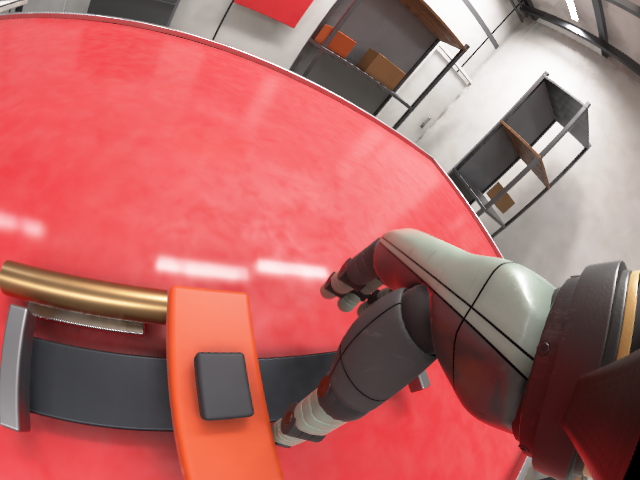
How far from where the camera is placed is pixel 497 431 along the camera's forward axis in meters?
0.331

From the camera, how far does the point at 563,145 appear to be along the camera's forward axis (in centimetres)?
195.5

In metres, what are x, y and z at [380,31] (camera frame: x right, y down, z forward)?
(0.562, -1.938, 1.778)

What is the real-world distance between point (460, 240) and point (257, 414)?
0.908 m

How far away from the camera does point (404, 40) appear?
6.139 feet

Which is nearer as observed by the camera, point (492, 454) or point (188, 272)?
point (188, 272)

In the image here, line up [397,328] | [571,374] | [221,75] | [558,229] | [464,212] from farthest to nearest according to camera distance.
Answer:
[558,229] > [464,212] > [221,75] > [397,328] > [571,374]

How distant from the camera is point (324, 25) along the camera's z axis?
1.605 metres

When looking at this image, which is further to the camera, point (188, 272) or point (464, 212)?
point (464, 212)

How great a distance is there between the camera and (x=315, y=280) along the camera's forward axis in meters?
0.333

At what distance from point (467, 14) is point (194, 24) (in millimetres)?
3614

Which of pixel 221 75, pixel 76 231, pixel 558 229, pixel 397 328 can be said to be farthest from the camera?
pixel 558 229

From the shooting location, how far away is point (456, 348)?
62mm

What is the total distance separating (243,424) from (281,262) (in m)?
0.215

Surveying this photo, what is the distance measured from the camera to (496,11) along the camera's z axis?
2.076m

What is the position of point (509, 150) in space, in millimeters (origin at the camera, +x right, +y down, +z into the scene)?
(2017, -953, 2084)

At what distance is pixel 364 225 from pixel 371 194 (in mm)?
145

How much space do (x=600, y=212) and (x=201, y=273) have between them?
11.413 feet

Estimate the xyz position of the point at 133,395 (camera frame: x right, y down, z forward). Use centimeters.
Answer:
(-13.4, 11.2, 12.5)

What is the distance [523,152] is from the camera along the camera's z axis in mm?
1828

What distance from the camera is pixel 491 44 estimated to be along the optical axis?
2.580 m

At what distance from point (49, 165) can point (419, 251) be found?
40.2cm
